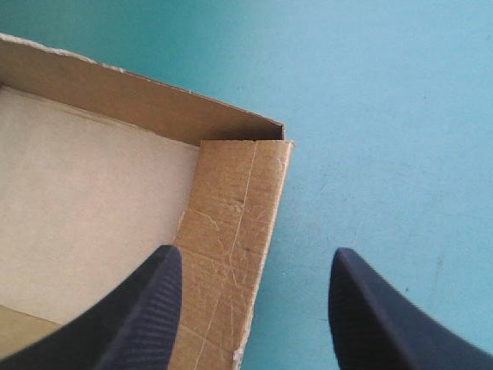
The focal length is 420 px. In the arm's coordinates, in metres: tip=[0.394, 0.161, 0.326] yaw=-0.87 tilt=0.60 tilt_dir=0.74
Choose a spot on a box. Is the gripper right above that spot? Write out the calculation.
Box: at (108, 164)
Where the gripper would land: (257, 270)
Gap right in the image ~ -0.129 m
Gap up in the image ~ 0.086 m
Image right, in the arm's axes = (cos(yaw), sin(yaw)) = (cos(-0.87), sin(-0.87)) = (0.645, -0.764)
Image up, in the arm's axes = (-sin(yaw), cos(yaw)) = (0.764, 0.645)
Move = gap right * image right + gap up * image up = -0.129 * (0.645, -0.764) + 0.086 * (0.764, 0.645) = (-0.018, 0.154) m
Goal = tip + move = (0.394, 0.161) + (-0.018, 0.154) = (0.376, 0.315) m
Distance to move = sqrt((-0.018)**2 + 0.154**2) = 0.155 m
Lined up (within 0.02 m)? 0.155 >= 0.02, so no
